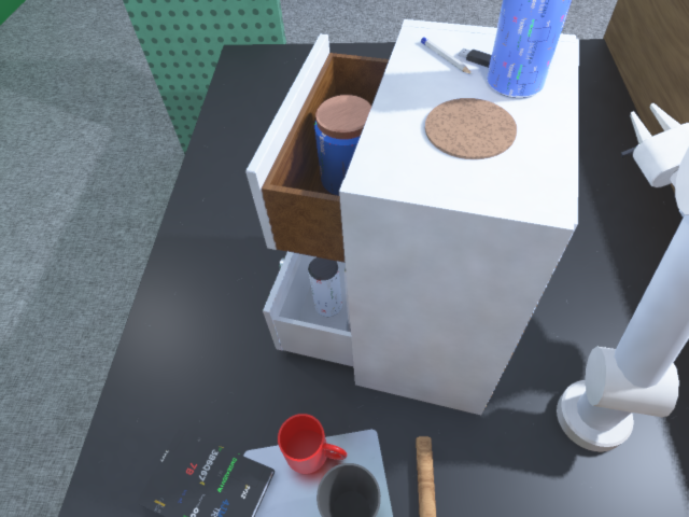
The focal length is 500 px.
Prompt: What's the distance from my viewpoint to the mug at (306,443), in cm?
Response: About 84.4 centimetres.

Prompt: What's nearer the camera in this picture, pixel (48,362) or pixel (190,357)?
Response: Pixel (190,357).

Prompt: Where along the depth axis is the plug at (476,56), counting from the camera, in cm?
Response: About 61.6 centimetres.

